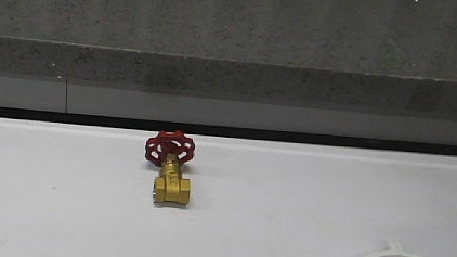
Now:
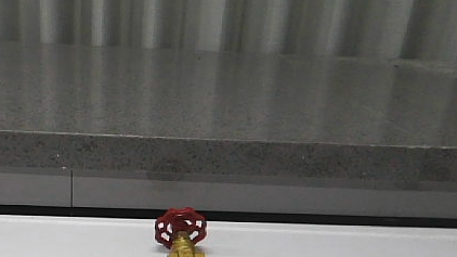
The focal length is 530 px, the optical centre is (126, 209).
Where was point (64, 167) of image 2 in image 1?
[59, 76]
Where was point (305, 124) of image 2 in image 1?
[307, 40]
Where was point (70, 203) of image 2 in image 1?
[65, 109]
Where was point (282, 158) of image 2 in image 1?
[276, 81]
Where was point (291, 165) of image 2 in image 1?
[285, 88]
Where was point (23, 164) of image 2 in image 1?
[18, 70]
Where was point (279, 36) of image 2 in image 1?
out of view
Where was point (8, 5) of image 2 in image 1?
out of view
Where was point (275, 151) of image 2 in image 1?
[271, 73]
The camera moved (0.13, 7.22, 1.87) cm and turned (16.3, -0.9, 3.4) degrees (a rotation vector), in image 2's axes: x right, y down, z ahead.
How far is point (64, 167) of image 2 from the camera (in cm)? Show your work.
Same point in image 1: (59, 76)
Lens distortion: small
Without the rotation = (59, 76) rotated by (-16.3, 0.9, -3.4) degrees = (66, 233)
Shift in y = 233 − 167 = 66 px
Pixels from centre = 233 − 209 = 24 px
Depth = (focal length × move down − pixels from centre × move ahead) ÷ shift = (530 × 7.22 − 24 × 1.87) ÷ 66 = (3826.6 − 44.88) ÷ 66 = 3781.72 ÷ 66 = 57.3 cm
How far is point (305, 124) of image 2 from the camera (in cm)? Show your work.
Same point in image 1: (307, 40)
Lens distortion: small
Without the rotation = (307, 40) rotated by (-16.3, 0.9, -3.4) degrees = (302, 186)
Shift in y = 186 − 124 = 62 px
Pixels from centre = 186 − 209 = -23 px
Depth = (focal length × move down − pixels from centre × move ahead) ÷ shift = (530 × 7.22 − (-23) × 1.87) ÷ 62 = (3826.6 − (-43.01)) ÷ 62 = 3869.61 ÷ 62 = 62.4 cm
